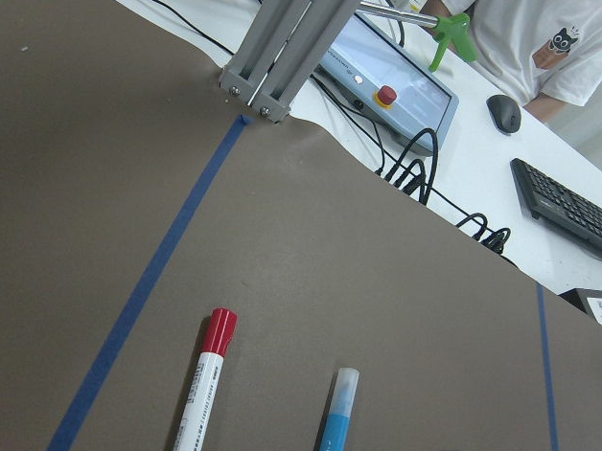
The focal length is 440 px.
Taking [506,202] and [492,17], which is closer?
[506,202]

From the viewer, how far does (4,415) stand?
8.66 inches

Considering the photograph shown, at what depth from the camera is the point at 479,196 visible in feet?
2.558

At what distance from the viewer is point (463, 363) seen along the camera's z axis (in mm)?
405

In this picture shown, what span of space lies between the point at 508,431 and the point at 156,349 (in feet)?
1.038

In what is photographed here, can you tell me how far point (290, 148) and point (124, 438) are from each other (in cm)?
27.8

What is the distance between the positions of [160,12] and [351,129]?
1.024 ft

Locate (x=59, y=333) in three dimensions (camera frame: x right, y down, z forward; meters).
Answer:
(-0.136, 0.061, 0.251)

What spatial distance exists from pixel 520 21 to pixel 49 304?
4.426ft

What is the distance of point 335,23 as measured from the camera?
0.345 metres

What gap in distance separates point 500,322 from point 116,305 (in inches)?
14.85

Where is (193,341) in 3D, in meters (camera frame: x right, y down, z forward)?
(-0.070, 0.075, 0.288)

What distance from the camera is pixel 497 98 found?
1.003 m

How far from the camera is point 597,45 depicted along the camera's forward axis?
1.198 meters

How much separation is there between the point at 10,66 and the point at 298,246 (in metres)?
0.250

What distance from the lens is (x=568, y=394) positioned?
1.519ft

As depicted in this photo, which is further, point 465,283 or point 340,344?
point 465,283

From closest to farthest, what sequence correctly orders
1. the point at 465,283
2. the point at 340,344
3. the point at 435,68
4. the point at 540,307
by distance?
the point at 340,344, the point at 465,283, the point at 540,307, the point at 435,68

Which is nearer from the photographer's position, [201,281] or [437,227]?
[201,281]

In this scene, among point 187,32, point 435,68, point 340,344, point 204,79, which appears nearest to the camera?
point 340,344

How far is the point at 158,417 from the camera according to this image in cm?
25.6

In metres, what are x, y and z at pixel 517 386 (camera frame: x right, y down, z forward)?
(0.209, 0.156, 0.427)

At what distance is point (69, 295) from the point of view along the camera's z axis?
0.864ft
